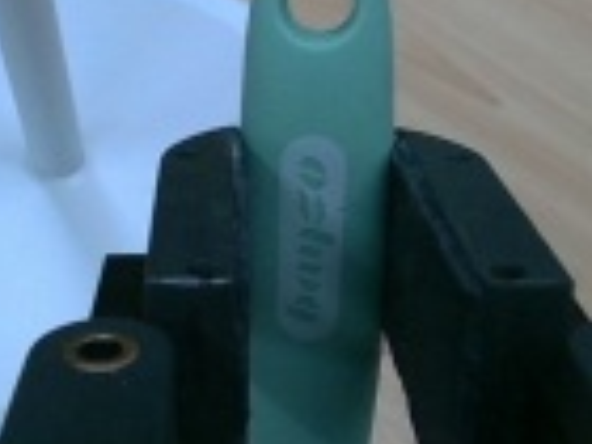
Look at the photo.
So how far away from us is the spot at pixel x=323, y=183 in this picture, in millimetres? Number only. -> 101
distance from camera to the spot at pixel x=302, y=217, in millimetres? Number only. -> 103
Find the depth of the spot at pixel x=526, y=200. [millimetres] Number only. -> 339
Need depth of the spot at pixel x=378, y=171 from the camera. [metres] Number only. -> 0.102
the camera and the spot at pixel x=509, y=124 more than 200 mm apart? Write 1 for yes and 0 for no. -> 1
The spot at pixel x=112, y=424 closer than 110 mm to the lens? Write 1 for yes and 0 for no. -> 1
